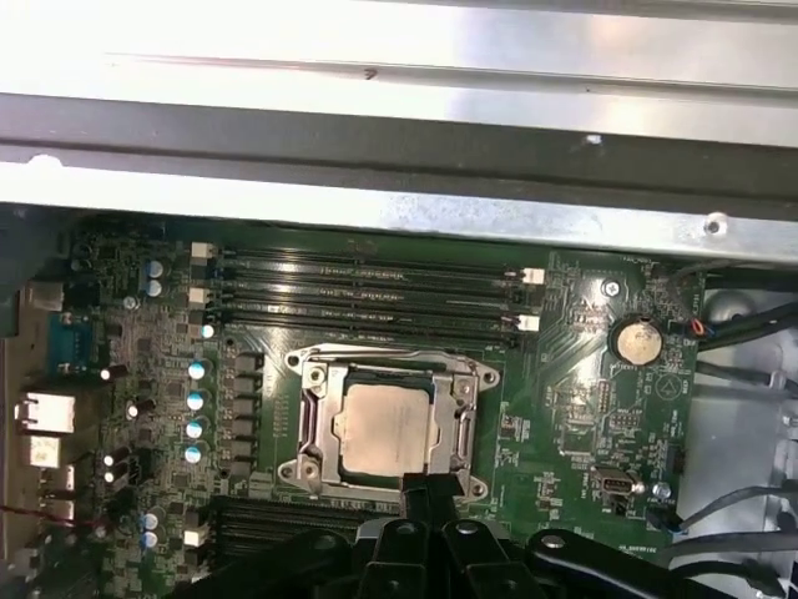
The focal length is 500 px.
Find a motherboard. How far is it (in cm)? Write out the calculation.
Pixel: (256, 374)
Edges: (25, 397), (683, 449)
Size in pixels = √((683 − 25)² + (449 − 397)²) = 660 px
Actual size ≈ 30.4 cm
Depth = focal length × actual size ÷ size in pixels = 500 × 30.4 ÷ 660 = 23.0 cm
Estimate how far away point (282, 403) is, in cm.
24.3
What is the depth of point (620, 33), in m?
0.246
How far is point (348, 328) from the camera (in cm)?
23.8
